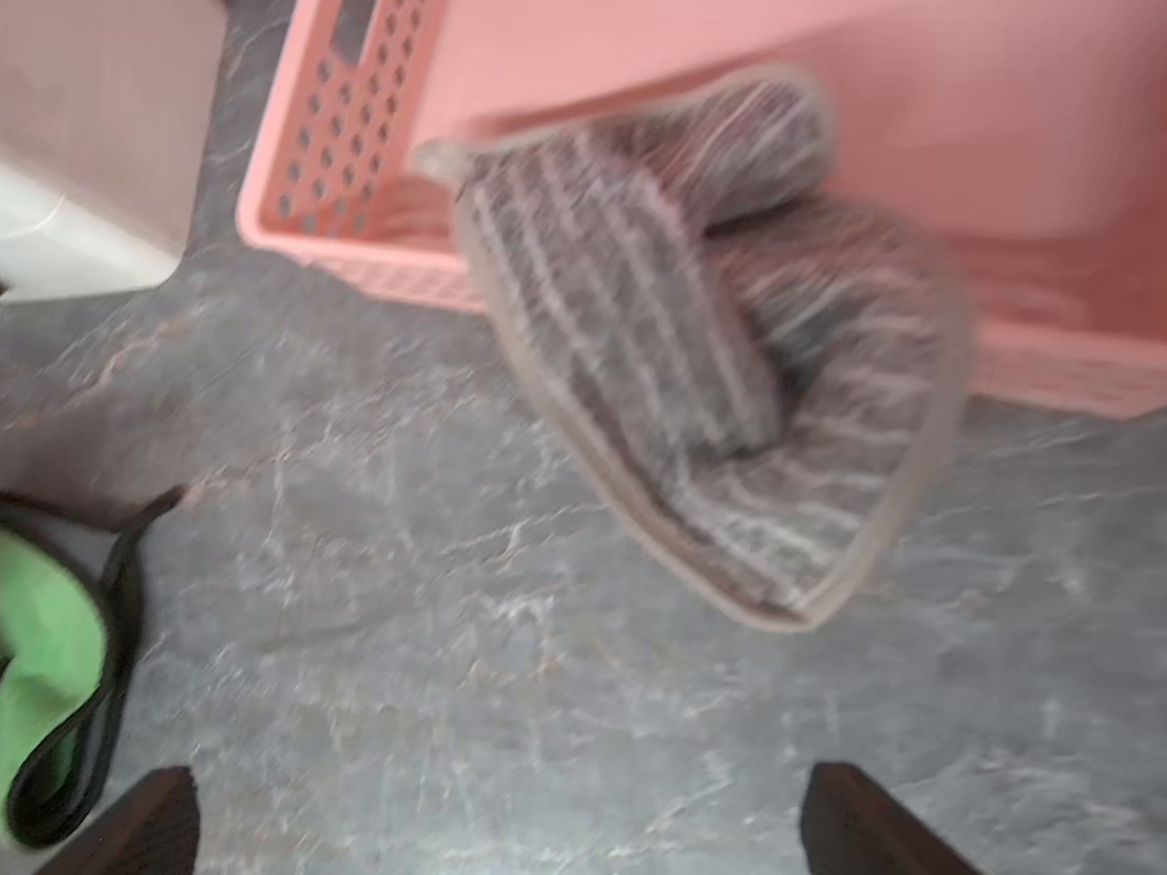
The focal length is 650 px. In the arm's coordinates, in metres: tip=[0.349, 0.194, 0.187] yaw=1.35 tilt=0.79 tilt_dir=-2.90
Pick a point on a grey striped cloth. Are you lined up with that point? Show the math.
Grey striped cloth: pixel (707, 337)
Where the gripper would land if lowered straight down: (681, 683)
Gap right in the picture ≈ 0.026 m
Gap up in the picture ≈ 0.094 m
Picture right, in the arm's axes = (cos(yaw), sin(yaw)) = (cos(1.35), sin(1.35)) = (0.219, 0.976)
Picture up, in the arm's axes = (-sin(yaw), cos(yaw)) = (-0.976, 0.219)
Move = gap right · picture right + gap up · picture up = 0.026 · (0.219, 0.976) + 0.094 · (-0.976, 0.219) = (-0.086, 0.046) m
Target = tip + move = (0.349, 0.194) + (-0.086, 0.046) = (0.263, 0.240) m
Length of the move = √((-0.086)² + 0.046²) = 0.098 m
Lined up (within 0.02 m)? 0.098 ≥ 0.02, so no
